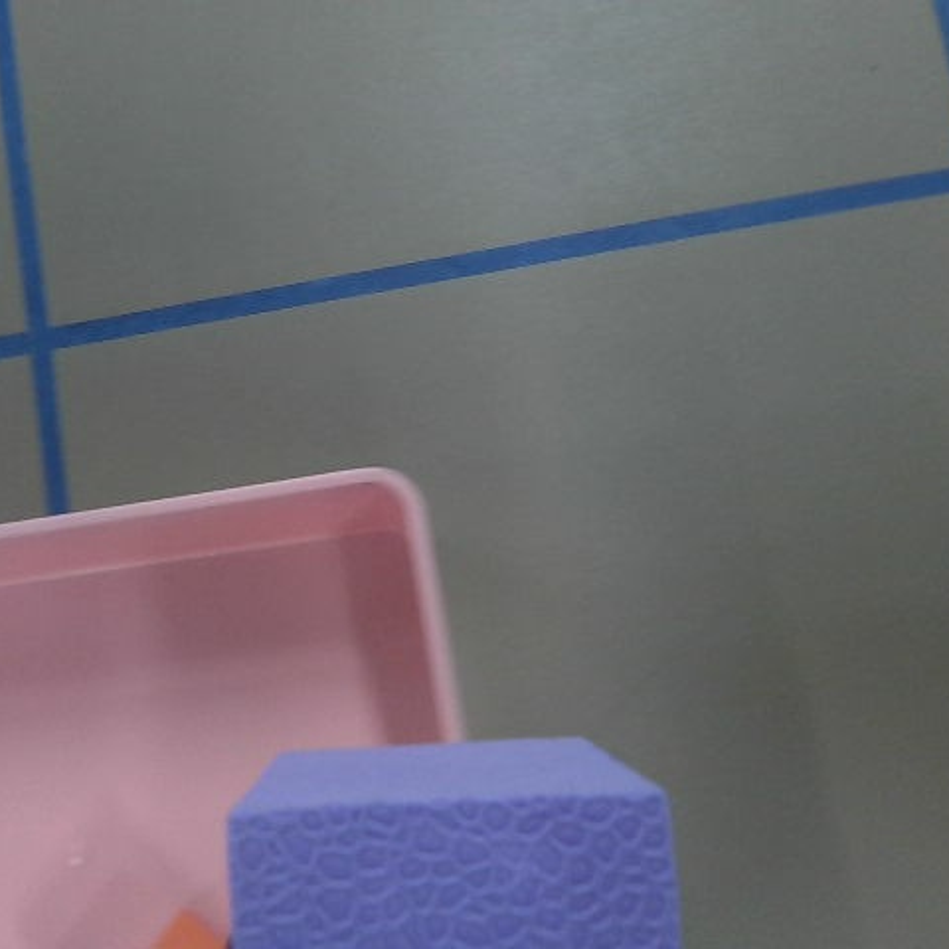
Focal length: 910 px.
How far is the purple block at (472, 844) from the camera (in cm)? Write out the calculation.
Physical span ≈ 6.3 cm
Opposite edges: (230, 844), (671, 844)
Apparent span = 671 - 230 = 441 px
Depth = focal length * physical span / apparent span = 910 * 6.3 / 441 = 13.0 cm
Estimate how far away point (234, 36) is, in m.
0.404
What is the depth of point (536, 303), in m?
0.374
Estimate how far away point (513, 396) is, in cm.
37.1
